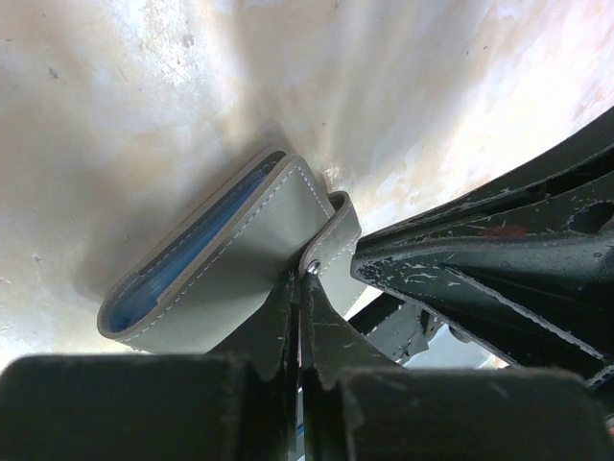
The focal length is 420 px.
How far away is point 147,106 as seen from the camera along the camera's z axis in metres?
0.10

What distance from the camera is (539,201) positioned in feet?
0.37

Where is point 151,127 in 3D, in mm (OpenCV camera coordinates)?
(-38, -25, 101)

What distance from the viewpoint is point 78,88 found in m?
0.09

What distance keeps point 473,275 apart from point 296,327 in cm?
6.2

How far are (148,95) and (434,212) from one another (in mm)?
90

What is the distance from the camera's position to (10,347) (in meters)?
0.11

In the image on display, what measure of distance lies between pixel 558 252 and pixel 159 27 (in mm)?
113

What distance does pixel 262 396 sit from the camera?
4.4 centimetres

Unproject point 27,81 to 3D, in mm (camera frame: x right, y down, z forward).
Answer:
(-55, -29, 79)

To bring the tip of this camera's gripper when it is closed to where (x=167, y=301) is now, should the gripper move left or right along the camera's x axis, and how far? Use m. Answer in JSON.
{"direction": "left", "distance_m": 0.037}

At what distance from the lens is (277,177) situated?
4.86 inches

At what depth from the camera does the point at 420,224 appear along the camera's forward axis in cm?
13.4

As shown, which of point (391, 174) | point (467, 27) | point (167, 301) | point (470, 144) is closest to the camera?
point (167, 301)

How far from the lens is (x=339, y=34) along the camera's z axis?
0.12 m

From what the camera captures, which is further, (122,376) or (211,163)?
(211,163)

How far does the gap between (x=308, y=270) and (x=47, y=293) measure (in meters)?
0.08

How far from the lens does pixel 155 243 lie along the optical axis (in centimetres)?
12.3

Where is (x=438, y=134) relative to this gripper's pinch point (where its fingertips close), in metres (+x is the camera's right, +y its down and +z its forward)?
(0.065, -0.064, 0.046)

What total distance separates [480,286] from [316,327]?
6.0cm

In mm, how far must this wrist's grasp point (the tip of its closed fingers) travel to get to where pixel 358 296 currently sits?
39

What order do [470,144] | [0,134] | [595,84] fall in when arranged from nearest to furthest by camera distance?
[0,134] → [470,144] → [595,84]

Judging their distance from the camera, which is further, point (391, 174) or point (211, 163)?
point (391, 174)

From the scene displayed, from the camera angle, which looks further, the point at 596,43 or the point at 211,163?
the point at 596,43

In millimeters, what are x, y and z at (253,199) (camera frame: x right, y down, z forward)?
(-16, -9, 123)

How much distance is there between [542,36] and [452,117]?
0.215 feet

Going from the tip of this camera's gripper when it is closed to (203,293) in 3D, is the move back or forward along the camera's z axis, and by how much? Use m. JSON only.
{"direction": "back", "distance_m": 0.026}
